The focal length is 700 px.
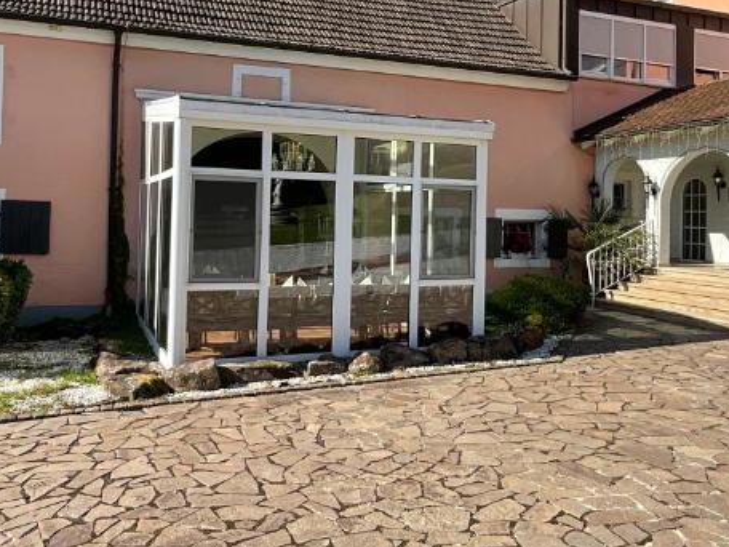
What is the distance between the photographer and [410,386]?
9058 millimetres

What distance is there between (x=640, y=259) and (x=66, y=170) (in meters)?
12.4

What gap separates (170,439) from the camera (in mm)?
6790

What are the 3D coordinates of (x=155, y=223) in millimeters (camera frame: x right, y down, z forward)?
(-3277, -823, 10744)

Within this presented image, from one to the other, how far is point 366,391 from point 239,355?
6.47 feet

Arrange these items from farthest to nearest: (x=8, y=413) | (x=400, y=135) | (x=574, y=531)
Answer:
(x=400, y=135) → (x=8, y=413) → (x=574, y=531)

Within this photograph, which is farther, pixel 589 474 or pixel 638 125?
pixel 638 125

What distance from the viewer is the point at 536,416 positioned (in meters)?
7.74

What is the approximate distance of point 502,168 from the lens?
16.2 meters

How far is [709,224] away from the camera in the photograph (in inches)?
728

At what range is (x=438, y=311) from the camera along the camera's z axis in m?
10.9

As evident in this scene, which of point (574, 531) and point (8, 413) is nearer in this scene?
point (574, 531)

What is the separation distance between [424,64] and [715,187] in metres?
8.41

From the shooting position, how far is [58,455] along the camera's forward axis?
6.29 metres

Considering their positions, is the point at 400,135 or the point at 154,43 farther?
the point at 154,43

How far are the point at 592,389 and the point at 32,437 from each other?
6337 mm

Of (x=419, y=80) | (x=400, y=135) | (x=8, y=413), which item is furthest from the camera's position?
(x=419, y=80)

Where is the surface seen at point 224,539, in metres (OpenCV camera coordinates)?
(-0.94, 1.73, 4.80)

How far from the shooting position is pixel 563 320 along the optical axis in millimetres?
13272

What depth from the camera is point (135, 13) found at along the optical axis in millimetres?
12715

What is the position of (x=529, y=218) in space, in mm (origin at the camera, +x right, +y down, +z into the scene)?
(3842, -1378, 16649)

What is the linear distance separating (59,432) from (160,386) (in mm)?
1520

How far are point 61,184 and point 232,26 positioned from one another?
4532 mm
